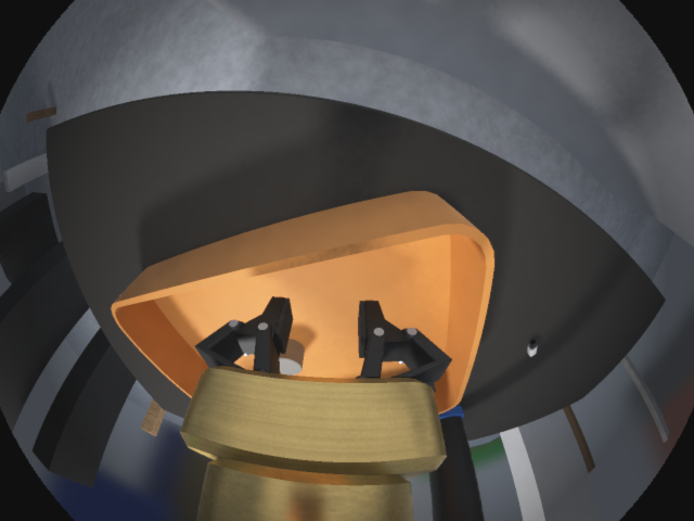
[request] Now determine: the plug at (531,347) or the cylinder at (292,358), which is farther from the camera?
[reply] the plug
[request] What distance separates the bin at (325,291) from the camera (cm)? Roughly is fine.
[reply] approximately 19cm
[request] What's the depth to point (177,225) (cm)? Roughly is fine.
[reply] approximately 16cm
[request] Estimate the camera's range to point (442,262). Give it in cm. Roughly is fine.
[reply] approximately 17cm
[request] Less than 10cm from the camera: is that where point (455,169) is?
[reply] no
